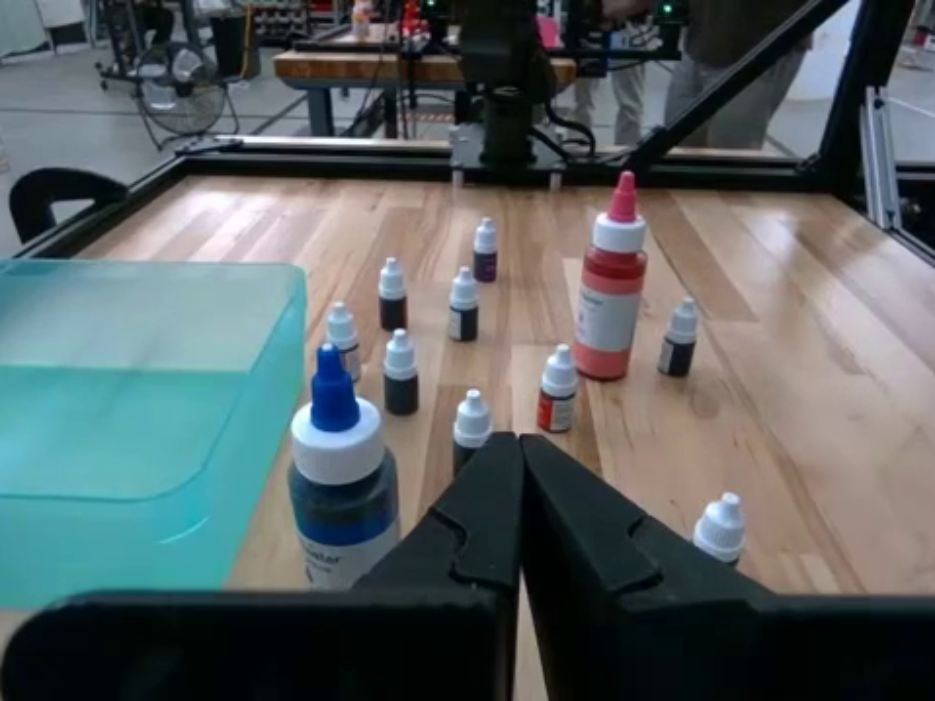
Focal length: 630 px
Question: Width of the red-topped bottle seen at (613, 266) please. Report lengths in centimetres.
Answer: Something like 3.2cm.

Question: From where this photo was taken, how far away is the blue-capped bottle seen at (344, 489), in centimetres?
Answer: Roughly 18.6cm.

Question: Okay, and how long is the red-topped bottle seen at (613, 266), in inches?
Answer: Roughly 4.7in.

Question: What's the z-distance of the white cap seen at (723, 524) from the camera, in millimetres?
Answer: Around 234mm.

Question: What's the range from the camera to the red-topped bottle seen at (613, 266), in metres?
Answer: That's 0.344m.

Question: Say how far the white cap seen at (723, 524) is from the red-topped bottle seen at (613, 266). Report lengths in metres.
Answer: Looks like 0.158m.

